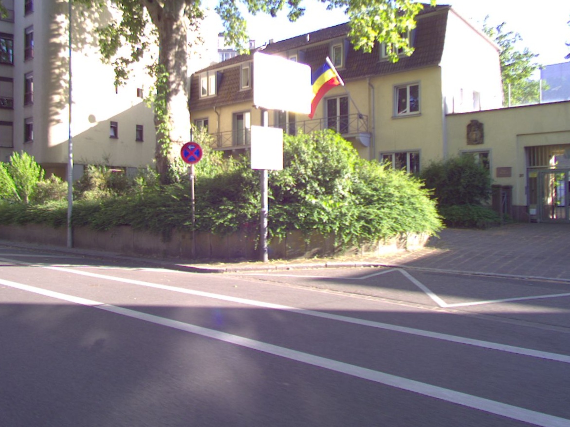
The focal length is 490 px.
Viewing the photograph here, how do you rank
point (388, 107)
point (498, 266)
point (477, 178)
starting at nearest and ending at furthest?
point (498, 266) → point (477, 178) → point (388, 107)

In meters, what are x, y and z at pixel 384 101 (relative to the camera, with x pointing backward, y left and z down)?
(-24.83, -5.06, -5.55)

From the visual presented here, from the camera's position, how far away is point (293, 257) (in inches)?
484

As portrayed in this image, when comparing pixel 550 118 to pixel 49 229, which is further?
pixel 550 118

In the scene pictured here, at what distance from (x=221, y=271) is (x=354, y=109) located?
52.9 ft

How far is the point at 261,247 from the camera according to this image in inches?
484

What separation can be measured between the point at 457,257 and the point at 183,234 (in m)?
7.23

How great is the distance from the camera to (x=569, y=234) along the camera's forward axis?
17.7 m

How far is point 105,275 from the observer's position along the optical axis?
12.3 metres

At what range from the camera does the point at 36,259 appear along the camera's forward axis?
55.2ft

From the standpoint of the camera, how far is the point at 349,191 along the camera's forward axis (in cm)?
1302

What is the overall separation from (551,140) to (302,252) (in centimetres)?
1419

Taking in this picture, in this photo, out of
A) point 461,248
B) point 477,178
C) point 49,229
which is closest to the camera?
point 461,248

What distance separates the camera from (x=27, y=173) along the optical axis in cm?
2240

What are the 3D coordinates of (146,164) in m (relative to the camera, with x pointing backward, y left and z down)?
(-30.97, 9.03, -3.10)

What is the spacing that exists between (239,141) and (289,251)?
20308mm

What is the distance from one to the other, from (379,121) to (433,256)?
12923 mm

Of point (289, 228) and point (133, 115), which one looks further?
point (133, 115)

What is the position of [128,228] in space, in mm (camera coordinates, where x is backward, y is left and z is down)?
(-14089, 4615, 446)

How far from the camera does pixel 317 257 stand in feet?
40.6

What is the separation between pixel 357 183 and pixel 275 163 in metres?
15.2

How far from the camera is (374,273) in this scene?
1178 cm

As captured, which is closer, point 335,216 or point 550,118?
point 335,216
